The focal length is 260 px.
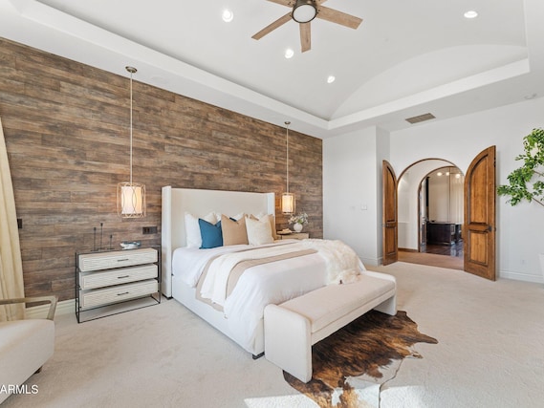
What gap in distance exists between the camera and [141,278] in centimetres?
335

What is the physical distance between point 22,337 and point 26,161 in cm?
217

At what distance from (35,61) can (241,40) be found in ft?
8.19

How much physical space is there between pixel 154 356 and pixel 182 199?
7.49 ft

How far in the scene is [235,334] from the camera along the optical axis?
242 centimetres

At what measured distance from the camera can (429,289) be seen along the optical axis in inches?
157

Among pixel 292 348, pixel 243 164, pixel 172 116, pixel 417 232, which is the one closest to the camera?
pixel 292 348

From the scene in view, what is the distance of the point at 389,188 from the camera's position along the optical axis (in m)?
5.88

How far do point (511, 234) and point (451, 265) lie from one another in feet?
4.51

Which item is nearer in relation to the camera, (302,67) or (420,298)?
(420,298)

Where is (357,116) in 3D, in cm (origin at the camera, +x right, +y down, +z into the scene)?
(179, -185, 547)

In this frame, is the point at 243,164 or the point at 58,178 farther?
the point at 243,164

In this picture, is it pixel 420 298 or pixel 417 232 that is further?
pixel 417 232

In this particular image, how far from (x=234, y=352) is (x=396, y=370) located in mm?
1366

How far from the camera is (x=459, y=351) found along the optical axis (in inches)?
91.3

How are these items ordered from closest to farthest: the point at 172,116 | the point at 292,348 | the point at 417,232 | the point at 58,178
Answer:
the point at 292,348, the point at 58,178, the point at 172,116, the point at 417,232

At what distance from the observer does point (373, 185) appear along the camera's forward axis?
19.0 ft

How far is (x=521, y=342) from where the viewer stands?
8.02 ft

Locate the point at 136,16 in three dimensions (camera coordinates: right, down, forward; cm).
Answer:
(-159, -219, 308)

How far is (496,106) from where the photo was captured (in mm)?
4704

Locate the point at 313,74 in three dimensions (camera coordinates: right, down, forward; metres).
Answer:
(0.73, -2.32, 4.66)

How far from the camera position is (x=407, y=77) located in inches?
185

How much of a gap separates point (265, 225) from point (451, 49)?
4084 millimetres
